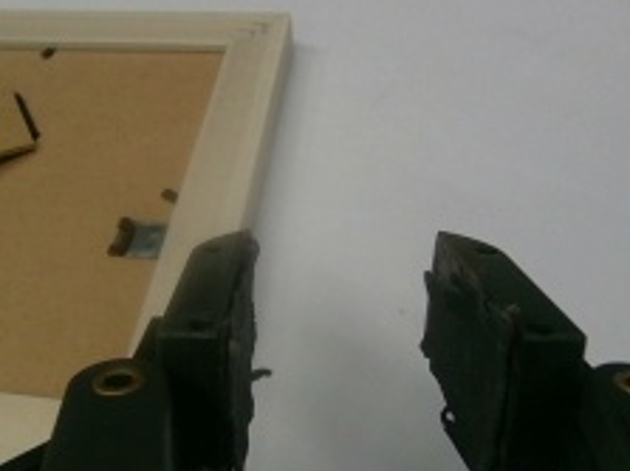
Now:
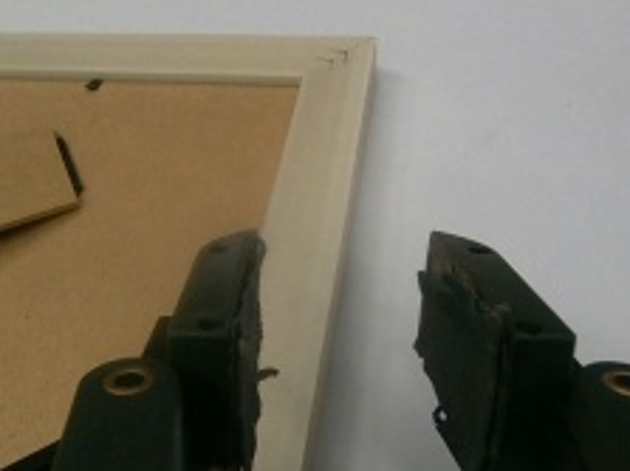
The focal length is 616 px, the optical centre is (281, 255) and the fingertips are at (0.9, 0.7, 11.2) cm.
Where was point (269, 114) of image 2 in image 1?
[198, 75]
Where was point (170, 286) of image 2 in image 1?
[113, 208]
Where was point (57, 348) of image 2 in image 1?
[16, 258]
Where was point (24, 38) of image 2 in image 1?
out of view
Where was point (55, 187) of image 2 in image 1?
[14, 132]
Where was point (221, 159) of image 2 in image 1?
[157, 111]
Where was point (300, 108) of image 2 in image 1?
[224, 70]
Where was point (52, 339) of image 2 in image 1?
[12, 251]
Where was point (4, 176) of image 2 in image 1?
out of view
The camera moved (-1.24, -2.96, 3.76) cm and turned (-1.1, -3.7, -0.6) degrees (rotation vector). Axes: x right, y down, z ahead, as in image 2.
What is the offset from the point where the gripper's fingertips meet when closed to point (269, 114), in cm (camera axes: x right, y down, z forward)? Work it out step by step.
Same point in image 1: (198, 75)
Lens distortion: small
Corrected for the turn = (198, 75) rotated by (1.1, 3.7, 0.6) degrees = (240, 63)
Parallax in y = 63 - 114 = -51 px
Pixels from centre = 63 - 255 = -192 px
Depth = (focal length * move down - pixels from centre * move ahead) / parallax = (616 * (-2.96) - (-192) * 3.76) / (-51) = (-1823.36 - (-721.92)) / (-51) = -1101.44 / (-51) = 21.6 cm
Right of the camera = (x - centre x) * depth / focal length = (269 - 281) * 21.6 / 616 = -0.4 cm
Down from the camera = (y - centre y) * depth / focal length = (114 - 255) * 21.6 / 616 = -4.9 cm
From the fingertips = (right, down, depth) - fingertips = (-0.4, -4.9, 21.6) - (0.9, 0.7, 11.2) = (-1.3, -5.6, 10.4) cm
Would closing now pinch that exact spot? no
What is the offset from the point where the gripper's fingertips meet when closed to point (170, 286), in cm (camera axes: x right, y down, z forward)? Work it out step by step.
Same point in image 1: (113, 208)
Lens distortion: small
Corrected for the turn = (113, 208) rotated by (1.1, 3.7, 0.6) degrees = (155, 195)
Parallax in y = 195 - 286 = -91 px
Pixels from centre = 195 - 255 = -60 px
Depth = (focal length * move down - pixels from centre * move ahead) / parallax = (616 * (-2.96) - (-60) * 3.76) / (-91) = (-1823.36 - (-225.6)) / (-91) = -1597.76 / (-91) = 17.6 cm
Right of the camera = (x - centre x) * depth / focal length = (170 - 281) * 17.6 / 616 = -3.2 cm
Down from the camera = (y - centre y) * depth / focal length = (286 - 255) * 17.6 / 616 = 0.9 cm
From the fingertips = (right, down, depth) - fingertips = (-3.2, 0.9, 17.6) - (0.9, 0.7, 11.2) = (-4.1, 0.2, 6.4) cm
Would closing now pinch that exact spot? no
